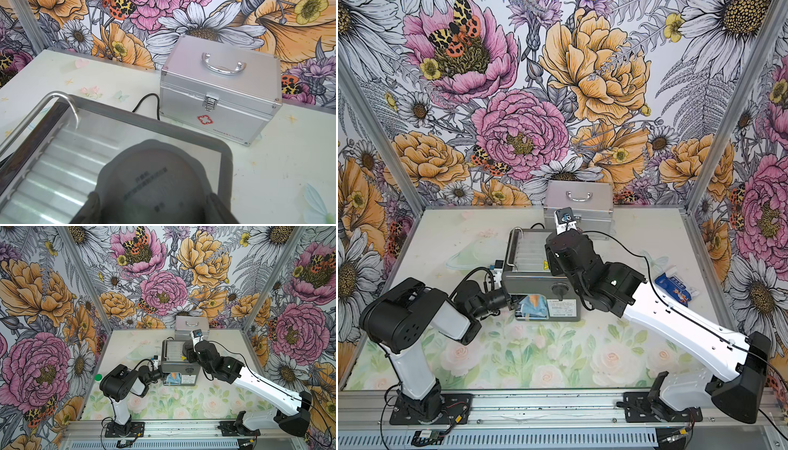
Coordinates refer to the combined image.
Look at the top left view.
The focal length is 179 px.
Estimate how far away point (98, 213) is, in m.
0.086
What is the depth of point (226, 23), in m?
0.493
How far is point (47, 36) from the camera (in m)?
0.720
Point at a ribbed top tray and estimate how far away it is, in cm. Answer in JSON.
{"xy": [56, 181], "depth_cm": 15.9}
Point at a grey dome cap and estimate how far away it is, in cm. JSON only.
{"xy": [151, 181], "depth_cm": 9.7}
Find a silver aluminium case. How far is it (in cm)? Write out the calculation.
Pixel: (220, 97)
Edges: (164, 65), (280, 108)
Size in pixels = √((280 - 164)² + (108 - 65)²) = 124 px
Real size ≈ 25.5 cm
Distance = focal length · real size / size in pixels = 179 · 25.5 / 124 = 36.8 cm
